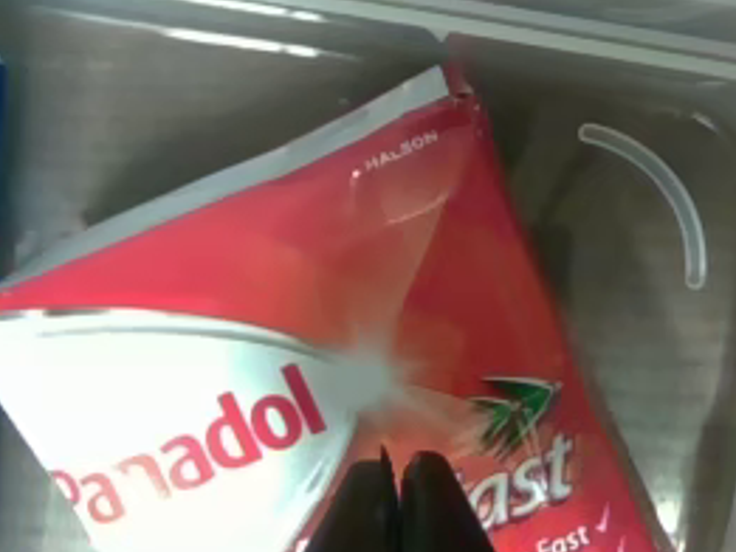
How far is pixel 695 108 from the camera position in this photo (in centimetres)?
13.2

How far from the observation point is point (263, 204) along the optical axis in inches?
4.45

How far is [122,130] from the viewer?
14.7 centimetres

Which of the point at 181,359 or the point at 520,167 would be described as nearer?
the point at 181,359

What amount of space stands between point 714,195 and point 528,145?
2.9 centimetres

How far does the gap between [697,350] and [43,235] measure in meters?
0.107

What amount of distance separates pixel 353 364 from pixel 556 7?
60 mm

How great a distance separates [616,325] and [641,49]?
4.3cm

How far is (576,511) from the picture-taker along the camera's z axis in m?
0.115

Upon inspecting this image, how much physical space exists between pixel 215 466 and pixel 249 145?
0.053m

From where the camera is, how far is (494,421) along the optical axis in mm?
113

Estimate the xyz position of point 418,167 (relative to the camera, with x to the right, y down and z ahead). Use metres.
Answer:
(0.006, -0.013, 0.112)

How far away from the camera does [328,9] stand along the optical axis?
13.5cm

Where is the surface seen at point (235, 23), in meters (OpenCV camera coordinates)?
(-0.021, -0.039, 0.141)

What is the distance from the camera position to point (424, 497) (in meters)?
0.083

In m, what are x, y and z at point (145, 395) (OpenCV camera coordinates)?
(-0.028, 0.015, 0.117)

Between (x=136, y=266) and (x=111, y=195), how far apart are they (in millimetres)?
38

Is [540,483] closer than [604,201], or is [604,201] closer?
[540,483]

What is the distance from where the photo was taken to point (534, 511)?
0.115 meters

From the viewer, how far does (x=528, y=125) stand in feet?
0.447

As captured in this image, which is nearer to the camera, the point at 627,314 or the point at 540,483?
the point at 540,483
